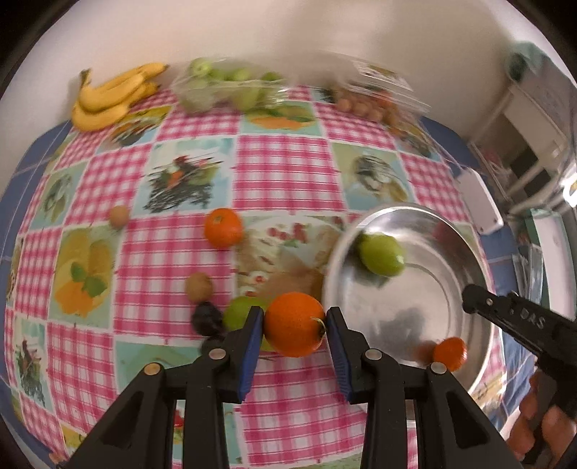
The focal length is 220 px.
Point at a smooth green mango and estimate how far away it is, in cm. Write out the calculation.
Location: (381, 254)
Endpoints: (381, 233), (381, 275)
Apparent span = 275 - 233 = 42 px
Real span ≈ 4.0 cm
Distance = focal length * real span / apparent span = 220 * 4.0 / 42 = 21.0 cm
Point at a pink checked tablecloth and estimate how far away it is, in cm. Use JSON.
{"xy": [285, 170], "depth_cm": 25.5}
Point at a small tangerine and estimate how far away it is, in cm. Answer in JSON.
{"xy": [450, 354], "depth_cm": 16.6}
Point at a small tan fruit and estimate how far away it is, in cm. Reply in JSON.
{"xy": [119, 215], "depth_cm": 18.0}
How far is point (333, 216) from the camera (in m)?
0.24
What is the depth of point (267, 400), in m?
0.16
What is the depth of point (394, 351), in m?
0.19
